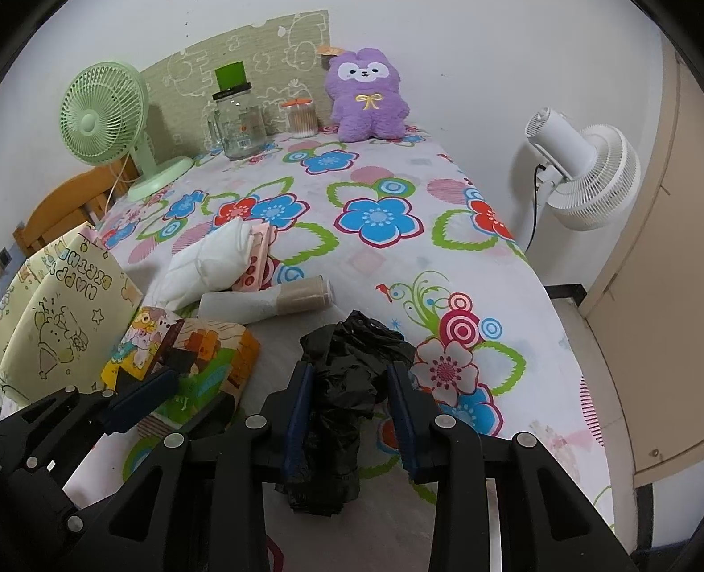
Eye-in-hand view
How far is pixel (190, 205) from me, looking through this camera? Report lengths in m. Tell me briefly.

Roughly 0.33 m from the viewpoint.

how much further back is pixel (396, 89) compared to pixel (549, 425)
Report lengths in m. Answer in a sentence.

Pixel (396, 89) is 0.28 m farther back.

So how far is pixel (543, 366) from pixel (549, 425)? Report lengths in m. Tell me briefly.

About 0.04 m, straight-line.

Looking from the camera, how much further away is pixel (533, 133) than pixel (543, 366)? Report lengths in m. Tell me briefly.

Just about 0.27 m.

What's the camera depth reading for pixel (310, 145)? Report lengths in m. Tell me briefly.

About 0.43 m.

